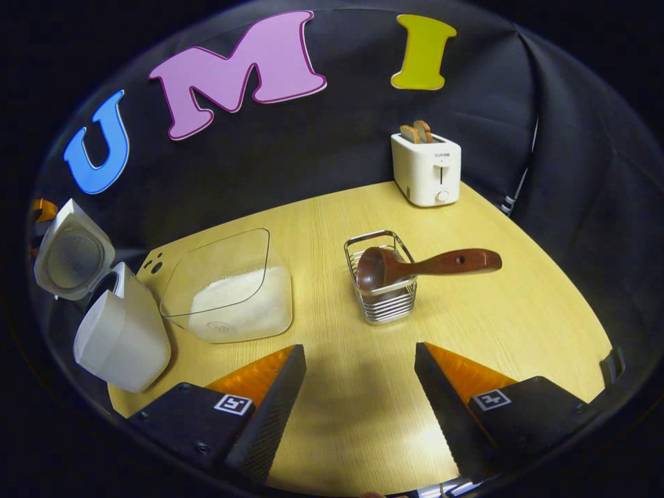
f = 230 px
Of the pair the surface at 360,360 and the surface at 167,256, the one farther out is the surface at 167,256.
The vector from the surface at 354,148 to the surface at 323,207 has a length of 197 mm.
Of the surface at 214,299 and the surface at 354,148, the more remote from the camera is the surface at 354,148.
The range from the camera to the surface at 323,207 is 586 mm.
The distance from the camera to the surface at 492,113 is 404 mm.
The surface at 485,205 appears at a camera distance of 450 mm.
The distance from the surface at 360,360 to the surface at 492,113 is 767 mm.
